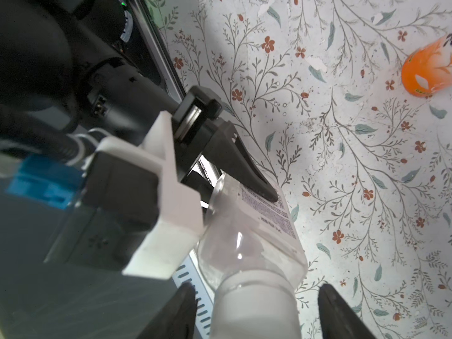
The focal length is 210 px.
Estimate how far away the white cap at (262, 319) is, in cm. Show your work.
Real size ≈ 3.6 cm
Opposite edges: (211, 319), (298, 319)
Apparent size = 298 - 211 = 87 px
Depth = focal length * real size / apparent size = 210 * 3.6 / 87 = 8.7 cm
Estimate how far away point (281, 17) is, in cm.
29.1
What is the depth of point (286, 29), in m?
0.29
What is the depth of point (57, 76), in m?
0.12
